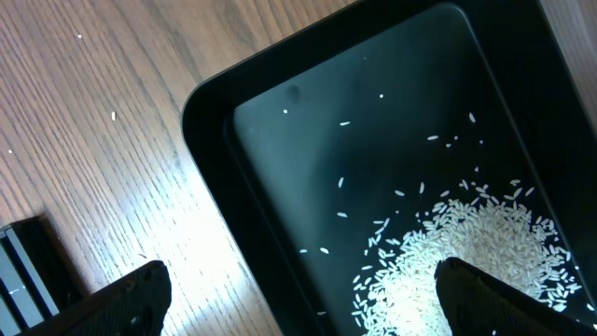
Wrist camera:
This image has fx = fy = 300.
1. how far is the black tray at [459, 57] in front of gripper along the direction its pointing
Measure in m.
About 0.122 meters.
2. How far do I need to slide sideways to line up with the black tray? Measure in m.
Right 0.096 meters.
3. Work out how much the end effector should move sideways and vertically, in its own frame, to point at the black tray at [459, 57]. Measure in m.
Right 0.096 meters and up 0.053 meters.
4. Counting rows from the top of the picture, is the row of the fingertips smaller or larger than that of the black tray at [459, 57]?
Larger.
